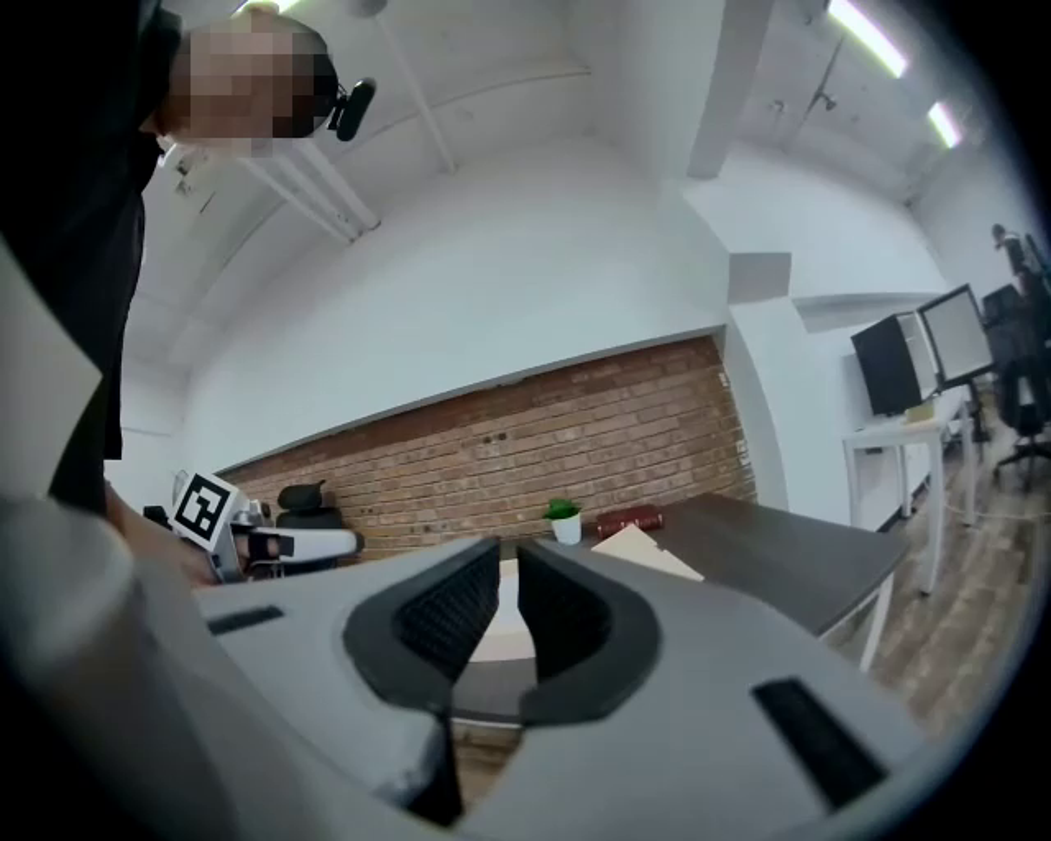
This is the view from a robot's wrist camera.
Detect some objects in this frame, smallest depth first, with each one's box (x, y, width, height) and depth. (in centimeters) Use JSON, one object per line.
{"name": "beige paper sheet", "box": [593, 524, 110, 57], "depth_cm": 53.6}
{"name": "dark red box", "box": [596, 504, 67, 35], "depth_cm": 74.1}
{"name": "potted green plant", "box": [544, 498, 37, 47], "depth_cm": 82.6}

